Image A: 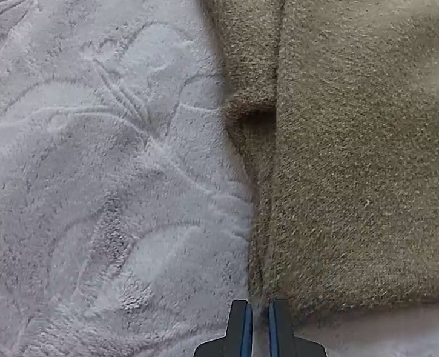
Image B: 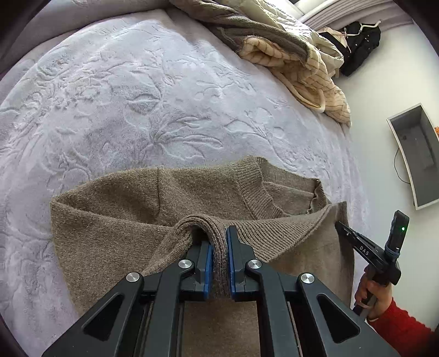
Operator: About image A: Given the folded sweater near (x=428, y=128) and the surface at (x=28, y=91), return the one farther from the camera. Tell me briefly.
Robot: It's the folded sweater near (x=428, y=128).
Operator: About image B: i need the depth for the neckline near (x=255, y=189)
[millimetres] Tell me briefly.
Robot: Around 169 mm.
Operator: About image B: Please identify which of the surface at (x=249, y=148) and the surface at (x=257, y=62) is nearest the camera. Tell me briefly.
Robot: Closer: the surface at (x=249, y=148)
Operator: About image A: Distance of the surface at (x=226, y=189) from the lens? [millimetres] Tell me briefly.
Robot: Estimated at 142 mm.
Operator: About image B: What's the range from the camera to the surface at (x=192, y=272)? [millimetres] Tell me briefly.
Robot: 74 mm from the camera.
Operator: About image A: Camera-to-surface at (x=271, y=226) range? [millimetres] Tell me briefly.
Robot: Its depth is about 128 mm.
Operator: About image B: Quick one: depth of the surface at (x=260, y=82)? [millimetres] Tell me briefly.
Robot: I'd estimate 240 mm.
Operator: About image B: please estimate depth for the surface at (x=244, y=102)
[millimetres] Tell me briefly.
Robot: The surface at (x=244, y=102) sits about 206 mm away.
